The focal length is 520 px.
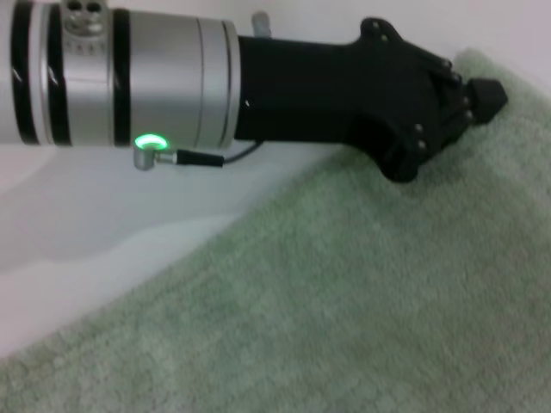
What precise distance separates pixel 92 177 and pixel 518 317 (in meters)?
0.253

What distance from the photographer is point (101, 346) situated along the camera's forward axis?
0.877ft

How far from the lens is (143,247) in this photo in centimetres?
29.8

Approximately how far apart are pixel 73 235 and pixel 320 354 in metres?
0.165

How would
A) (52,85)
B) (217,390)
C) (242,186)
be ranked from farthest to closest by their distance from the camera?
(242,186), (217,390), (52,85)

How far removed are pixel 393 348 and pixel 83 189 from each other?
0.682 feet

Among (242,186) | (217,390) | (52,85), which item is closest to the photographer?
(52,85)

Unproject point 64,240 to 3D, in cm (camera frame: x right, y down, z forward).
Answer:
(-12.9, 1.9, 31.1)

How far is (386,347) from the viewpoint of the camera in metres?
0.242

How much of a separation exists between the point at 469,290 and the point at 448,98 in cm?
9.4

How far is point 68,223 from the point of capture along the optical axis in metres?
0.316

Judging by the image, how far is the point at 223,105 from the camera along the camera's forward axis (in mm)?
220

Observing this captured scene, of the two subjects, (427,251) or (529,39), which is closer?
(427,251)

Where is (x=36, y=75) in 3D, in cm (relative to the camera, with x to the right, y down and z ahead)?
(-9.1, -4.9, 19.6)

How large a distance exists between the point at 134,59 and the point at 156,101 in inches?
0.70

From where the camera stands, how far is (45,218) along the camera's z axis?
1.053 feet

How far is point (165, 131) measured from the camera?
223 mm

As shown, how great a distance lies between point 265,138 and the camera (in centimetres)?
24.2

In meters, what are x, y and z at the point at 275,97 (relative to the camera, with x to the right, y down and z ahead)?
(-0.002, -0.048, 0.226)

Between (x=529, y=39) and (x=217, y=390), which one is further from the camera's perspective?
(x=529, y=39)

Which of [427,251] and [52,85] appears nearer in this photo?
[52,85]

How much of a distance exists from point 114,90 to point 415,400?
181 mm

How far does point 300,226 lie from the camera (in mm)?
277
